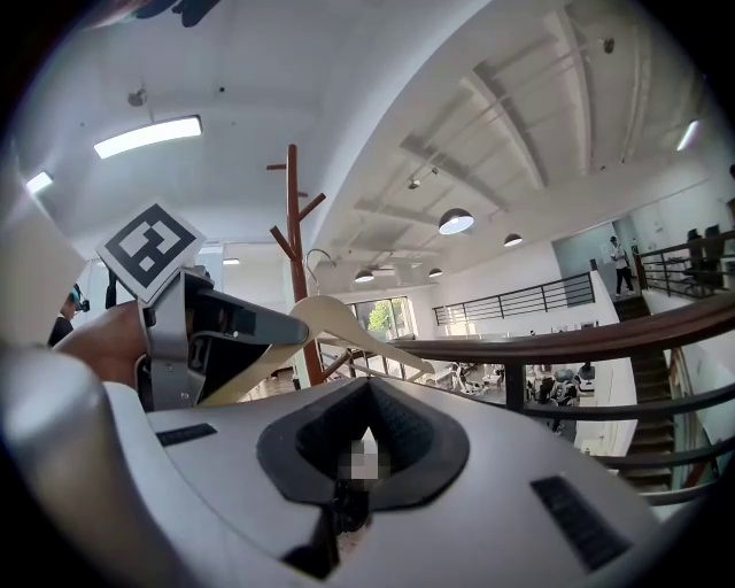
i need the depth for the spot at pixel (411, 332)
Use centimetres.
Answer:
I'd estimate 726.3 centimetres.
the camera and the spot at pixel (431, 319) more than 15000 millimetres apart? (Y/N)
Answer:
N
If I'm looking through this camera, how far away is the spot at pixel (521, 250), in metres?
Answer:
Roughly 4.380 metres from the viewpoint.
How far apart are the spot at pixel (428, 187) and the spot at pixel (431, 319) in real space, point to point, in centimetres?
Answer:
Straight line: 564.5 centimetres.
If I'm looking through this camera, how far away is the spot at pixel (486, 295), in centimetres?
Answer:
Roughly 554.6 centimetres from the viewpoint.
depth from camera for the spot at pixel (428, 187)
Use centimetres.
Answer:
343.1 centimetres.
